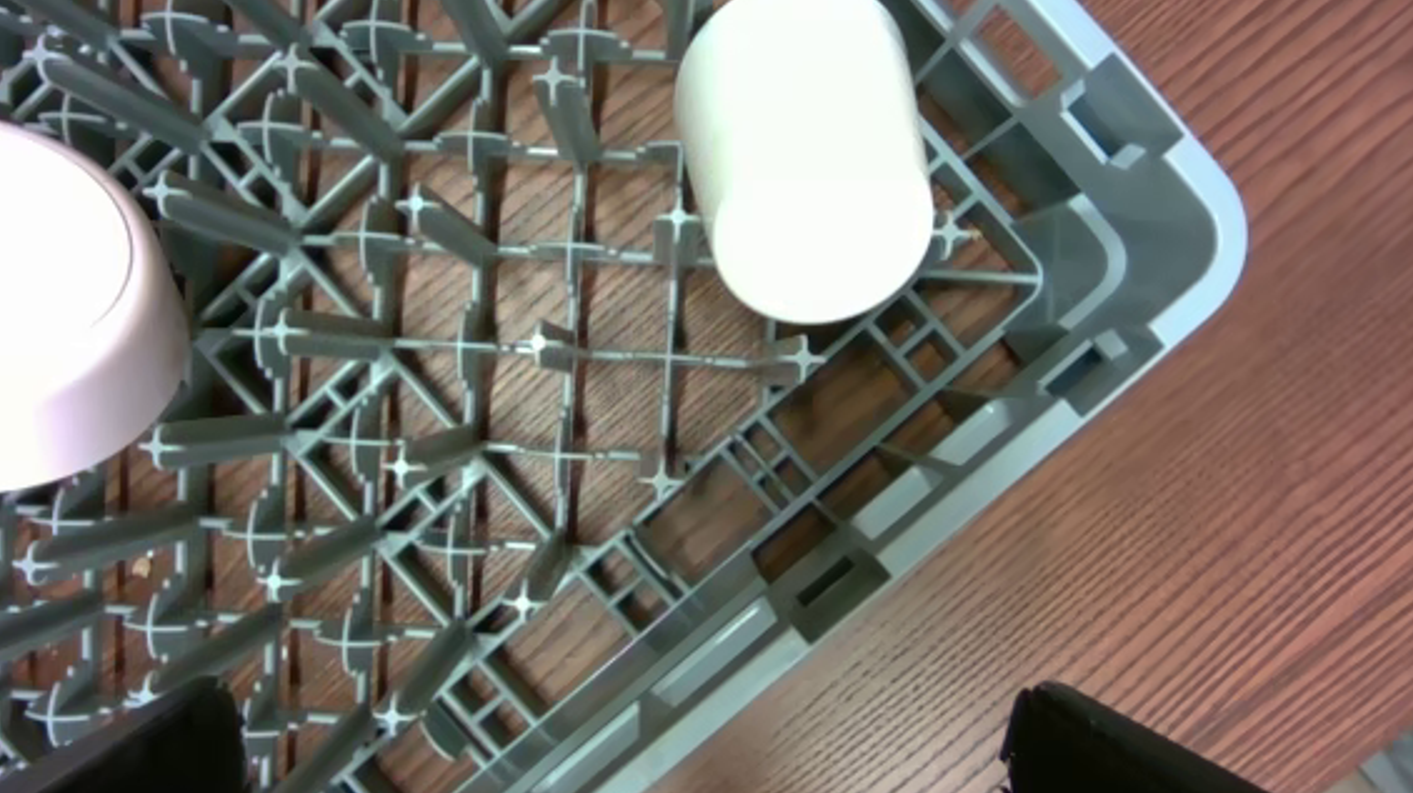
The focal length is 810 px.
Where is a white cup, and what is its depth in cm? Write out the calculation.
Position in the image: (796, 96)
Endpoints: (691, 176), (915, 125)
Apparent span = sqrt((915 - 691)^2 + (176 - 125)^2) = 230 px
Actual span: about 6.0 cm
Distance from the camera = focal length * actual span / apparent span = 810 * 6.0 / 230 = 21.1 cm
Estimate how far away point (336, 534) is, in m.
0.285
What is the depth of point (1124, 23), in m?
0.311
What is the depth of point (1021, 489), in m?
0.321
